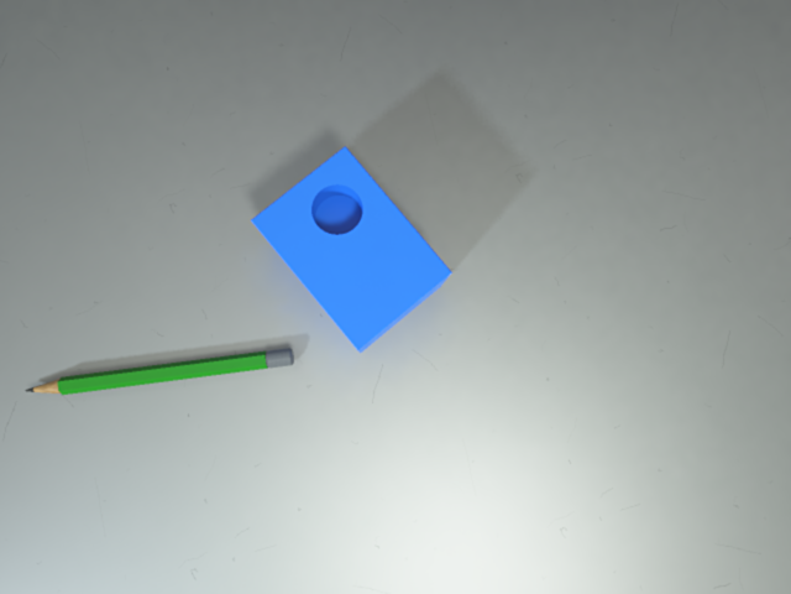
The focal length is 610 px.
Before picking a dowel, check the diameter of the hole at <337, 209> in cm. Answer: Approximately 2.3 centimeters.
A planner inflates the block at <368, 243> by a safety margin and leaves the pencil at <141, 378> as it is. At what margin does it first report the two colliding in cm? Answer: Approximately 2.6 centimeters.
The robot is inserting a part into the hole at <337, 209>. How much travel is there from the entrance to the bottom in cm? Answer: Approximately 1.7 centimeters.
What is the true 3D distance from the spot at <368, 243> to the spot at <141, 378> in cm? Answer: Approximately 13.7 centimeters.
